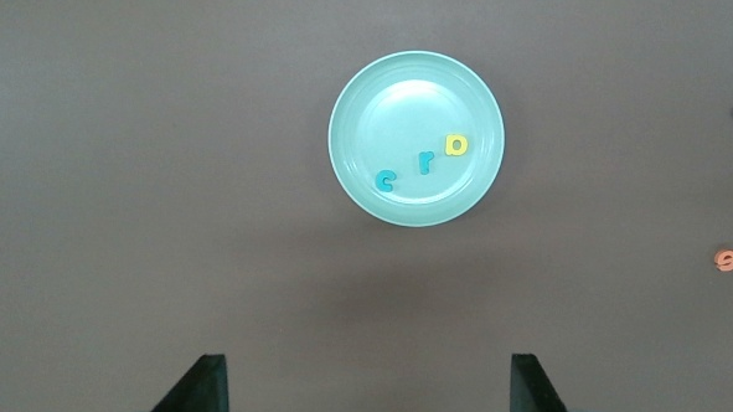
<question>Relative to my fingertips, how far to the side is the green plate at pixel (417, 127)?
[A] left by 2.9 cm
[B] right by 2.9 cm</question>
<answer>[B] right by 2.9 cm</answer>
<question>With 30 cm more along my pointing direction, would I still be short of the green plate?
[A] No
[B] Yes</question>
<answer>[B] Yes</answer>
<question>To line the tool tip up with the green plate, do you move up or down in the image?
[A] down
[B] up</question>
<answer>[B] up</answer>
